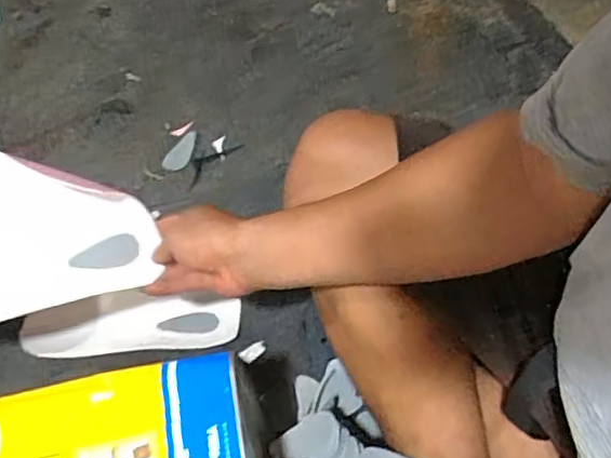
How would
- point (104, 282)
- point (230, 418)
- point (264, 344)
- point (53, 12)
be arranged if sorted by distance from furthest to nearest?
1. point (53, 12)
2. point (264, 344)
3. point (104, 282)
4. point (230, 418)

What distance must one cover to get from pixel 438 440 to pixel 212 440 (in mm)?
195

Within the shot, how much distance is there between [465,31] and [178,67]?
0.438 m

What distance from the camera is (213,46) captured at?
952 mm

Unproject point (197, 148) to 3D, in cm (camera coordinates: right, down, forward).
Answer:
(-15.2, -11.3, 83.3)

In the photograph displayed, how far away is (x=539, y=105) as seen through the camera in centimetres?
36.0

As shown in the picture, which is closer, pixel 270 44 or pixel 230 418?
pixel 230 418

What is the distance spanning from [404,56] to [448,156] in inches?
21.45

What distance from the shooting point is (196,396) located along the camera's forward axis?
420 millimetres

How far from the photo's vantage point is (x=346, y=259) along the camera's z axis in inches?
17.61

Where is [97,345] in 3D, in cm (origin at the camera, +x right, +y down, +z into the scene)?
(-23.2, 13.0, 65.9)

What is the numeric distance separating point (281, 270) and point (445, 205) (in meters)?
0.136

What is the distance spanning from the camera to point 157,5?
1.007 m

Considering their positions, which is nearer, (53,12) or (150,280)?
(150,280)

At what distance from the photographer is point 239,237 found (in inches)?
18.48

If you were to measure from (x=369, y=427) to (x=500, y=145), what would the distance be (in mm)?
341

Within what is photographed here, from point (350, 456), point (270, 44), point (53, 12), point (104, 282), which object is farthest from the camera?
point (53, 12)

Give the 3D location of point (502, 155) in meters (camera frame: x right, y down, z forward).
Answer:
(0.127, -0.048, 0.391)

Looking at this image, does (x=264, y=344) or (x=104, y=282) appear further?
(x=264, y=344)

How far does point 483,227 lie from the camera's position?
1.323ft

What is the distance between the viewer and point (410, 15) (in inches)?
36.69

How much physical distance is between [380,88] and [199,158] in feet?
0.939

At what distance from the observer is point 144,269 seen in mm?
566
